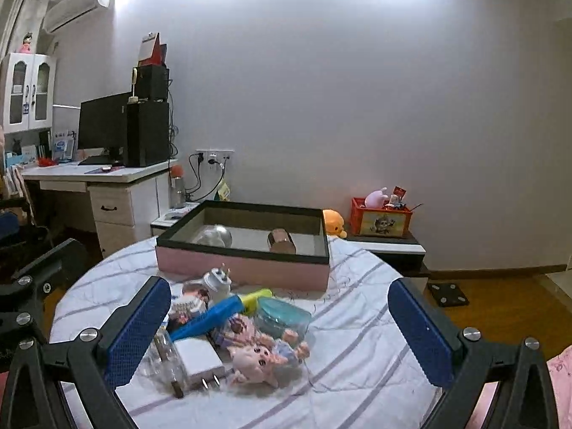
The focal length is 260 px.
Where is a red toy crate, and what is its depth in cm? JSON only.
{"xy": [368, 222], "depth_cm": 132.6}
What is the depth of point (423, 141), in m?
1.371
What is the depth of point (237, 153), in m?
1.522
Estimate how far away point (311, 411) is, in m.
0.179
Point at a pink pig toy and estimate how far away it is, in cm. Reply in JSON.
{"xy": [375, 201], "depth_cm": 134.0}
